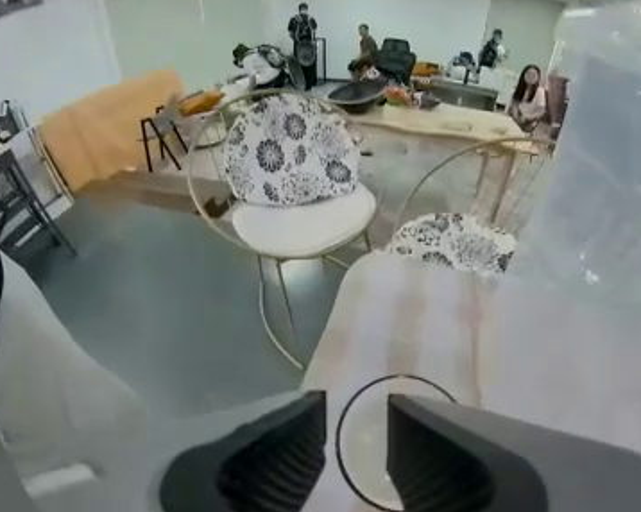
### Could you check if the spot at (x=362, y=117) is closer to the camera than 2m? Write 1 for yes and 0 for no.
1

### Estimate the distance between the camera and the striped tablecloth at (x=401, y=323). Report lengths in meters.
0.283

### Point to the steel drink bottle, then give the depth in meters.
no steel drink bottle visible

